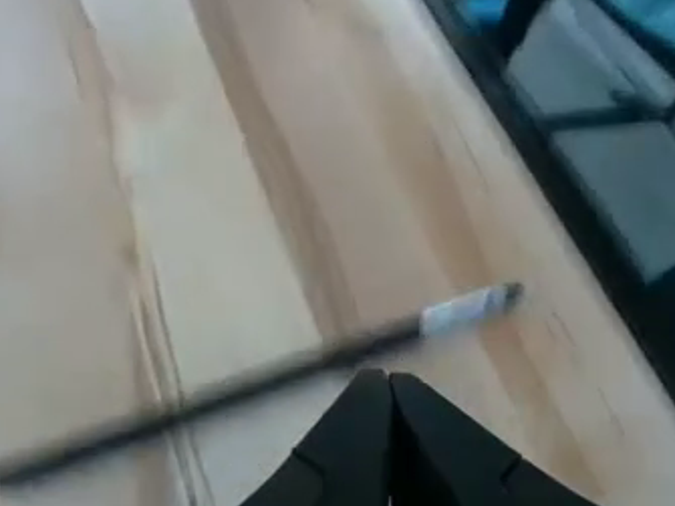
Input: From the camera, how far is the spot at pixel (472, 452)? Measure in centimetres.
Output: Approximately 7.4 centimeters
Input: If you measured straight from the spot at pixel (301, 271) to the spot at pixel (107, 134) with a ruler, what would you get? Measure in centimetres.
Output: Approximately 6.9 centimeters
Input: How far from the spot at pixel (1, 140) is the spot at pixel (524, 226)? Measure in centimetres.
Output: Approximately 15.7 centimeters
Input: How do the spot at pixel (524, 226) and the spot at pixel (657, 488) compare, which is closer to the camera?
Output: The spot at pixel (657, 488)
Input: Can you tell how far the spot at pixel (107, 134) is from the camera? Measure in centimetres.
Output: Approximately 18.8 centimeters
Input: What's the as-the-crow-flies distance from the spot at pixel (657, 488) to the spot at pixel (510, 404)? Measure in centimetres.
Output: Approximately 4.4 centimeters
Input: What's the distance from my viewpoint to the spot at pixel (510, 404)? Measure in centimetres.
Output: Approximately 17.1 centimeters
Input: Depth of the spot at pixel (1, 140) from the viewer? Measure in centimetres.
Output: Approximately 17.6 centimeters
